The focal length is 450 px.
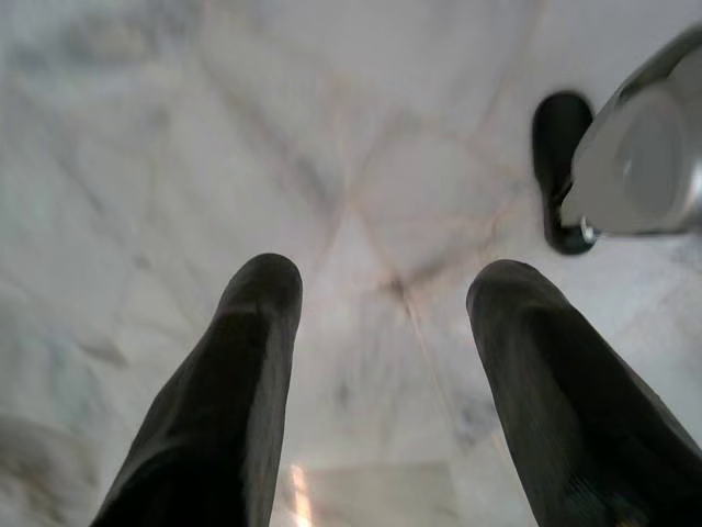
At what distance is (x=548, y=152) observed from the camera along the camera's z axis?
51.1cm

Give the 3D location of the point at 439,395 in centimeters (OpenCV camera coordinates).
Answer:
(12.9, 20.2, 66.7)

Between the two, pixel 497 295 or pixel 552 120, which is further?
pixel 552 120

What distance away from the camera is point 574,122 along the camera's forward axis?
0.50 m

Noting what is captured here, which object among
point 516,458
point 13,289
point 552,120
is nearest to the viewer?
point 516,458

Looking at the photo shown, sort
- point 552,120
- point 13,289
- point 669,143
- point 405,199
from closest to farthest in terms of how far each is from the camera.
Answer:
point 669,143 < point 552,120 < point 405,199 < point 13,289

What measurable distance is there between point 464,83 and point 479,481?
23.26 inches

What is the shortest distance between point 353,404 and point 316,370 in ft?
0.27

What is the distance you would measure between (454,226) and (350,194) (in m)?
0.15

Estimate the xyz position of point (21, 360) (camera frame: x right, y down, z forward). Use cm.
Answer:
(-71.0, 20.9, 93.3)

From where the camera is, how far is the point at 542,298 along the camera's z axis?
7.8 centimetres

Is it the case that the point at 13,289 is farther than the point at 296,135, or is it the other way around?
the point at 13,289

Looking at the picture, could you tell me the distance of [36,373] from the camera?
0.93m

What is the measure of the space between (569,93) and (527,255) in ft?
0.65

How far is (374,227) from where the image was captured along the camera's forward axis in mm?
618

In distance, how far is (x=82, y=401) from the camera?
3.003 ft

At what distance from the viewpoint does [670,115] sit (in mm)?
207

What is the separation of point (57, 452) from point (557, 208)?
3.740 feet

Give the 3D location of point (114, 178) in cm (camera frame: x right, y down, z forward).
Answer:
(-41.6, -14.6, 76.1)

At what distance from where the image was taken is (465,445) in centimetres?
68.1

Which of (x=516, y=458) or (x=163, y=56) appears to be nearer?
(x=516, y=458)

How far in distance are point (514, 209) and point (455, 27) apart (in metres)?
0.23

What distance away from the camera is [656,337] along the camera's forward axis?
564 mm
